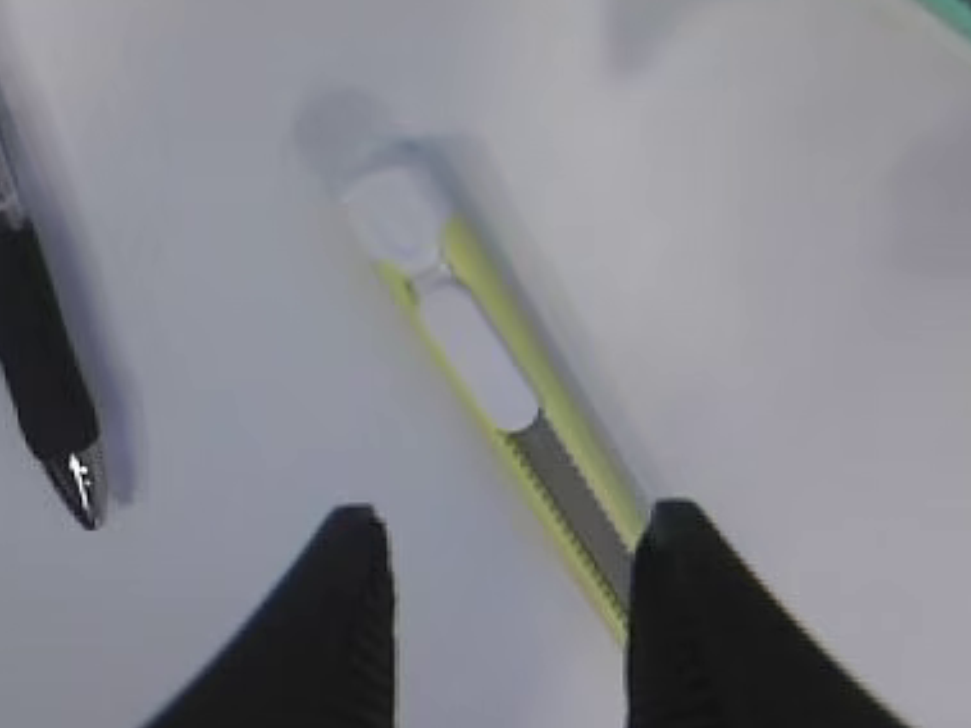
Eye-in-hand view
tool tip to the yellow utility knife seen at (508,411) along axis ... 70mm
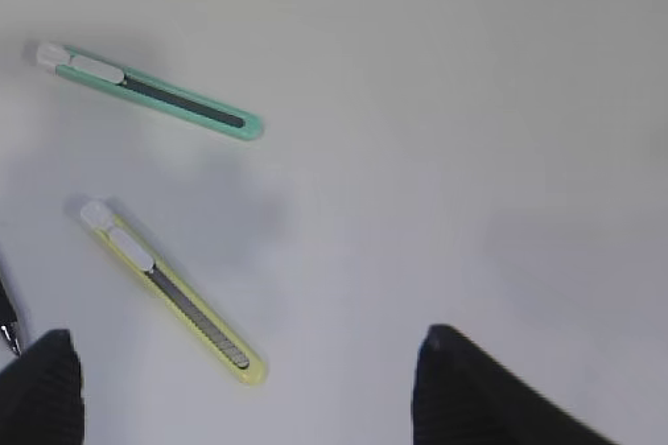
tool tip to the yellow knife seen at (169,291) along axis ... 189mm
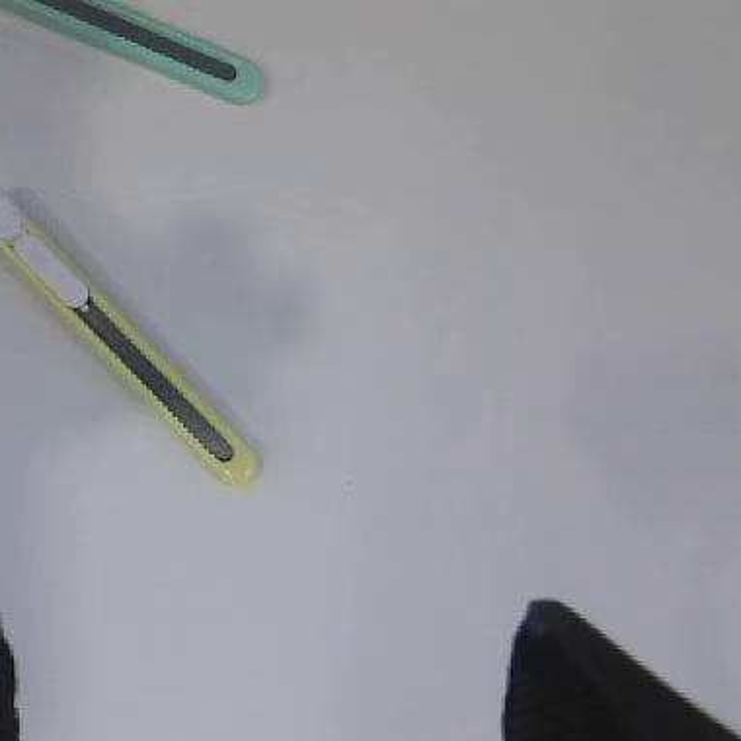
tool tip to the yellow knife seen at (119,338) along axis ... 203mm
